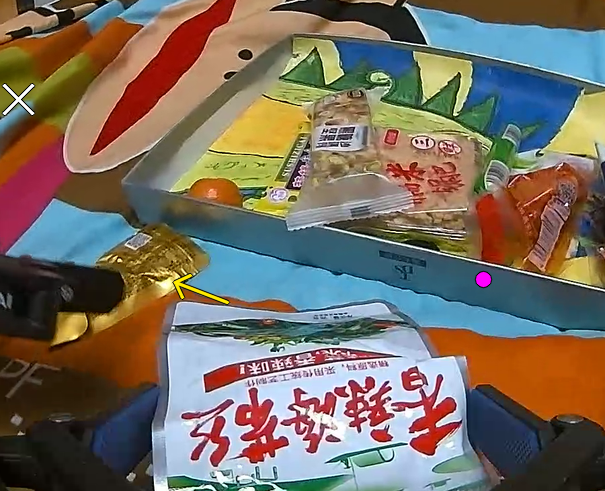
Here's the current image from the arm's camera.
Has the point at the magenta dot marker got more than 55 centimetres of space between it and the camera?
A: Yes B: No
B
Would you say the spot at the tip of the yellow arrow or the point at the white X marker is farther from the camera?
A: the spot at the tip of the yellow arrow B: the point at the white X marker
B
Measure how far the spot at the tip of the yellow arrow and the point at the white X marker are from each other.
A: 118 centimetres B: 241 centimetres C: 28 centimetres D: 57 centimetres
C
